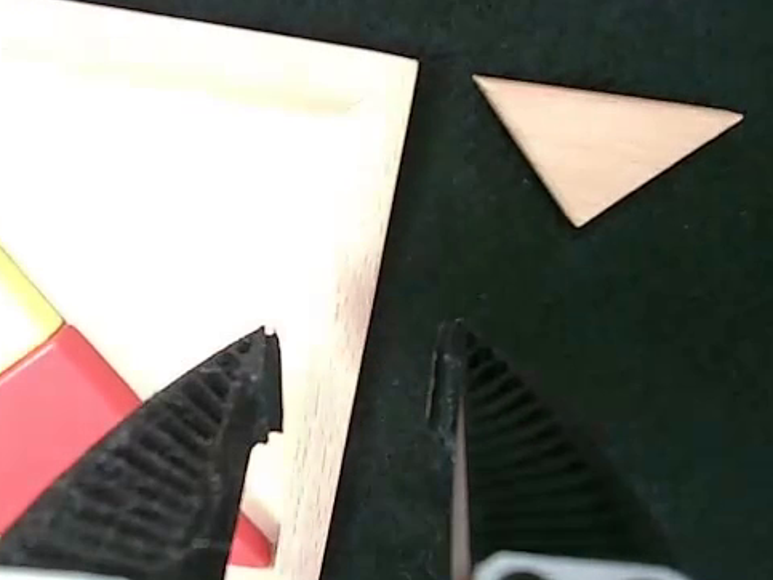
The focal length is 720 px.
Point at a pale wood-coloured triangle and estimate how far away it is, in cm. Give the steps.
Location: (602, 141)
Opposite edges: (590, 220), (608, 93)
Size in the image = sqrt((608 - 590)^2 + (220 - 93)^2) = 128 px
True size: about 2.3 cm
Distance from the camera = focal length * true size / size in the image = 720 * 2.3 / 128 = 12.9 cm
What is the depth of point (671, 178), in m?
0.141
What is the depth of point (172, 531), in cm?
8.7
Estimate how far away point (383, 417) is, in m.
0.156
